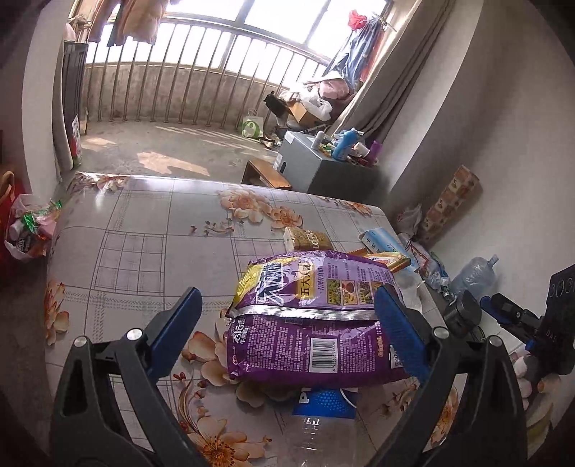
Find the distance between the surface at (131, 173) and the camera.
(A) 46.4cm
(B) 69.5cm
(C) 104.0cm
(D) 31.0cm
C
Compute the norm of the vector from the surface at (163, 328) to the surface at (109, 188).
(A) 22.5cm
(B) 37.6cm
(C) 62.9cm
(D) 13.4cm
B
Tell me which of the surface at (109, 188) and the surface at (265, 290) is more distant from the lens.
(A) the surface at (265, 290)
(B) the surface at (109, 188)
B
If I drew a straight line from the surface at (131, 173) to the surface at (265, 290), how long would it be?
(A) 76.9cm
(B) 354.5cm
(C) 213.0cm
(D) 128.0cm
D
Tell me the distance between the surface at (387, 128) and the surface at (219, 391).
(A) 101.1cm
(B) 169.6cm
B
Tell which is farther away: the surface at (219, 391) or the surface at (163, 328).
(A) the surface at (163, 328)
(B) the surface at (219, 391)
B
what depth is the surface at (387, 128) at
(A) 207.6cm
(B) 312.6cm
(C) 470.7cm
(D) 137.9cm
D
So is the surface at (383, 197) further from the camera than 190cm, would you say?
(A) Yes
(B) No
B
